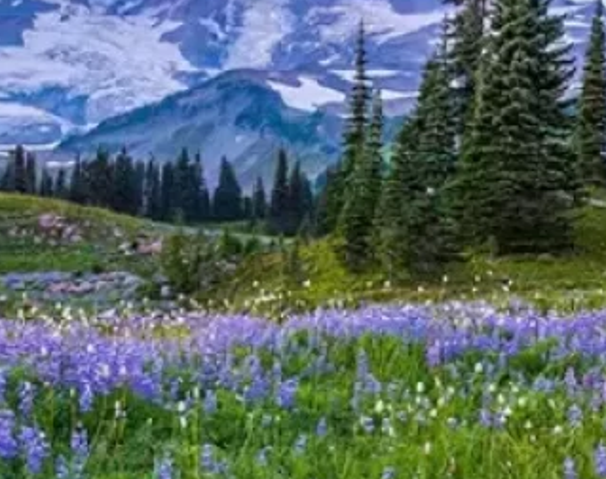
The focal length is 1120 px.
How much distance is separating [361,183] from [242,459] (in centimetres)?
2856

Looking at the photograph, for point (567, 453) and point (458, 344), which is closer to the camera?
point (567, 453)

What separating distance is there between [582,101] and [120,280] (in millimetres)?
24258

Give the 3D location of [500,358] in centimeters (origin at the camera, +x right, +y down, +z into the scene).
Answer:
(171, 103, 989)

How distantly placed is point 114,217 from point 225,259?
34871 millimetres

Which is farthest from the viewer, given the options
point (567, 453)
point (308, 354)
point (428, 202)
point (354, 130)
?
point (354, 130)

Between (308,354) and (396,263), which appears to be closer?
(308,354)

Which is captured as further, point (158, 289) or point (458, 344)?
point (158, 289)

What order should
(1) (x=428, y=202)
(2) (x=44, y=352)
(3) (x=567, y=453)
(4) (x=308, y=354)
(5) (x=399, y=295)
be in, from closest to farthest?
(3) (x=567, y=453), (2) (x=44, y=352), (4) (x=308, y=354), (5) (x=399, y=295), (1) (x=428, y=202)

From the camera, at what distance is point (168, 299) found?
3602 cm

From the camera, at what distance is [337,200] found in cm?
5541

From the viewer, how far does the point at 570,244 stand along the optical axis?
1364 inches

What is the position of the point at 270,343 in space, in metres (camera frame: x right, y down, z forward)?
(-0.30, 0.94, 10.28)

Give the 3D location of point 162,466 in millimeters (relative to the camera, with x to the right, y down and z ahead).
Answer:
(-790, 1269, 6324)

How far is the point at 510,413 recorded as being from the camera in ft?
25.2

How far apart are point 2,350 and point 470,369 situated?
406 cm

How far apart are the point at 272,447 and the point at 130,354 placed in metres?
2.08

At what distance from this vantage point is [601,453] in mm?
6567

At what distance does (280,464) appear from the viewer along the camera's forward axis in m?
6.73

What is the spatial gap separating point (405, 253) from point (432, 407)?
23.4 m

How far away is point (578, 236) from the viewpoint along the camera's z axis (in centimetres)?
3622

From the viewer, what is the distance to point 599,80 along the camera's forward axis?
5700cm

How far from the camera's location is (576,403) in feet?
27.5
